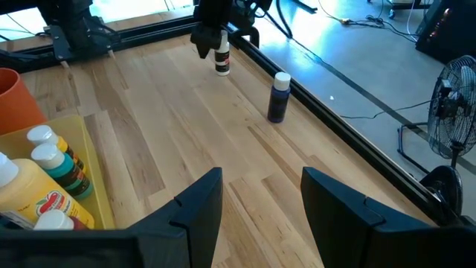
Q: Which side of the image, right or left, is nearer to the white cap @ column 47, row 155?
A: Left
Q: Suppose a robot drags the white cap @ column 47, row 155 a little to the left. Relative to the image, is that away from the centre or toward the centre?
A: Away from the centre
